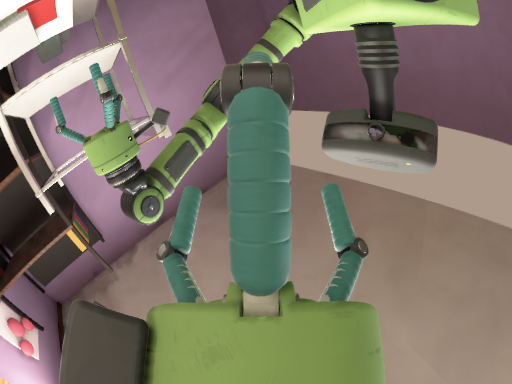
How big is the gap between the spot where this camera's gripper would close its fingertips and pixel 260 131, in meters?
0.091

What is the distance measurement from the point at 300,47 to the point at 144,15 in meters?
2.930

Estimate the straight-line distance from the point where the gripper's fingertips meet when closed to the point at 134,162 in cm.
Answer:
24.7

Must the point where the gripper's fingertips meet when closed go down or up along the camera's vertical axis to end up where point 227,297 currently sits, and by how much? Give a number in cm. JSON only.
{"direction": "down", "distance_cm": 4.5}

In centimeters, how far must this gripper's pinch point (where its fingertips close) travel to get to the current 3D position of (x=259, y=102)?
9.1

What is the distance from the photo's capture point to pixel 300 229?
1.690m

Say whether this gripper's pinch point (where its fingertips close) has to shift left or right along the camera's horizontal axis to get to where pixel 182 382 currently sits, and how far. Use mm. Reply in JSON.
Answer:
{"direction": "left", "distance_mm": 18}

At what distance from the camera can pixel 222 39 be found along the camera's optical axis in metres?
3.030

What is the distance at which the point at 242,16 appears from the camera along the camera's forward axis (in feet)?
10.180

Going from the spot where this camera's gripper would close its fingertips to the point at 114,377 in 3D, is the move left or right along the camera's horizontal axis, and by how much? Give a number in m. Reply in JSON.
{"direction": "left", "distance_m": 0.035}

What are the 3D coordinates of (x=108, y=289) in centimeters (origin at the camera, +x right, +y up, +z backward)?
(-143.1, -94.6, -161.3)

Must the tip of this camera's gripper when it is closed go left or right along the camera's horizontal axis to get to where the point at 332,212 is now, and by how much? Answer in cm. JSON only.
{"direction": "right", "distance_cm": 4.6}

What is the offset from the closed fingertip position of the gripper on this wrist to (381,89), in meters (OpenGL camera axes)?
(0.174, 0.123, -0.115)

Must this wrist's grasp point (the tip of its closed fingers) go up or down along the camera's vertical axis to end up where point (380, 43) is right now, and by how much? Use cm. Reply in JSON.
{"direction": "up", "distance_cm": 17.5}

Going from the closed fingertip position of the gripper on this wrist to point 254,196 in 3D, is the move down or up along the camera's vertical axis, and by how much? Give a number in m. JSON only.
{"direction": "down", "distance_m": 0.022}

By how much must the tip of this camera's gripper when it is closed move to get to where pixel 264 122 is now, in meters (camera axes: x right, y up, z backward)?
(-0.001, -0.007, 0.090)

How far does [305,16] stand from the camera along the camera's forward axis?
27.7cm

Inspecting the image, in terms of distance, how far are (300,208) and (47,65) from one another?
2668 millimetres

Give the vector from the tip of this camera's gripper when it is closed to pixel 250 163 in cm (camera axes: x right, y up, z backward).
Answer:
(-0.4, -1.6, 9.0)

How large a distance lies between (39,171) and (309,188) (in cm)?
256.5
